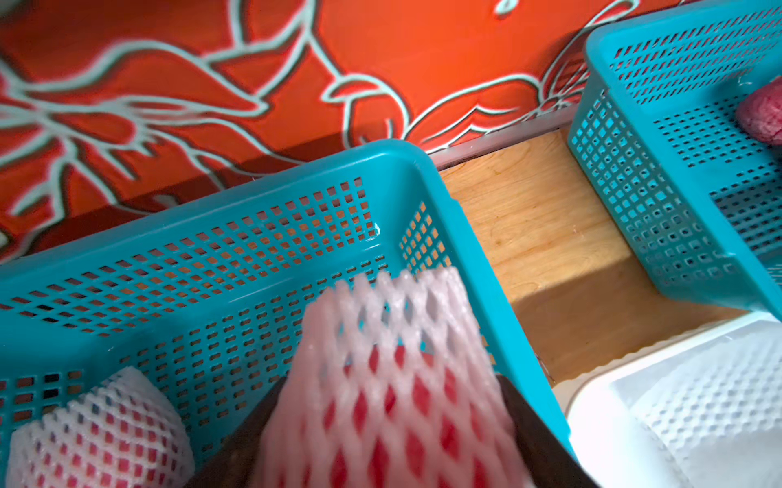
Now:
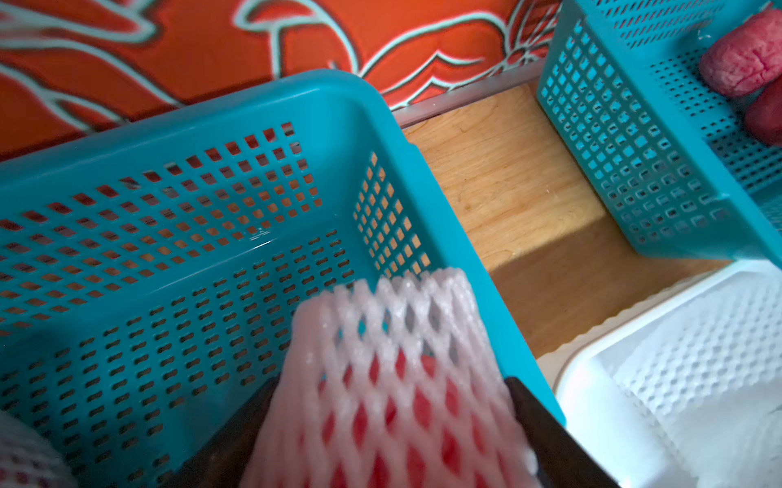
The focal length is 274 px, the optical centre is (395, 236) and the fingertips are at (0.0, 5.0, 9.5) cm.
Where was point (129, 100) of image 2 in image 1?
[241, 153]
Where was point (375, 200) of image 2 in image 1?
[420, 237]
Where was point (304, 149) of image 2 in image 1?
[367, 195]
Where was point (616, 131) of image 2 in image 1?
[638, 183]
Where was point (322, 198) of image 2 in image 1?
[375, 230]
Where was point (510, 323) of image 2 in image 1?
[522, 337]
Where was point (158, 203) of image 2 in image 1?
[254, 235]
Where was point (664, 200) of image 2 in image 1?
[683, 249]
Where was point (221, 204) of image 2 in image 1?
[301, 234]
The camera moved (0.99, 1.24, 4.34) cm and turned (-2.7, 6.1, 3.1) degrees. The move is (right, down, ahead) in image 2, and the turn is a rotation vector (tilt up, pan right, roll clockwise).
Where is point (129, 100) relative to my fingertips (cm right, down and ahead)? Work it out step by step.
Match in image 1: (241, 153)
Lens distortion: small
With the camera's turn undone = (241, 153) rotated by (2.7, -6.1, -3.1) degrees = (192, 142)
Shift in x = 192 - 129 = 63 px
Pixels from centre = 192 - 395 = -203 px
Depth = (focal length * move right - pixels from centre * move ahead) / shift = (274 * 0.99 - (-203) * 4.34) / 63 = (271.26 - (-881.02)) / 63 = 1152.28 / 63 = 18.3 cm
Right of the camera ~ -17.9 cm
Down from the camera ~ -8.5 cm
Offset = (right, down, depth) - fingertips = (-17.9, -8.5, 18.3) - (0.0, 5.0, 9.5) = (-17.9, -13.5, 8.8) cm
Between the fingers? no
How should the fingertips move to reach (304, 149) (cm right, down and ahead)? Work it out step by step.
Match in image 1: (367, 195)
Lens distortion: small
With the camera's turn undone = (367, 195) rotated by (2.7, -6.1, -3.1) degrees = (334, 183)
Shift in y = 183 - 149 = 34 px
Pixels from centre = 183 - 236 = -53 px
Depth = (focal length * move down - pixels from centre * move ahead) / shift = (274 * 1.24 - (-53) * 4.34) / 34 = (339.76 - (-230.02)) / 34 = 569.78 / 34 = 16.8 cm
Right of the camera ~ -5.6 cm
Down from the camera ~ -5.0 cm
Offset = (right, down, depth) - fingertips = (-5.6, -5.0, 16.8) - (0.0, 5.0, 9.5) = (-5.6, -10.0, 7.3) cm
Between the fingers? no
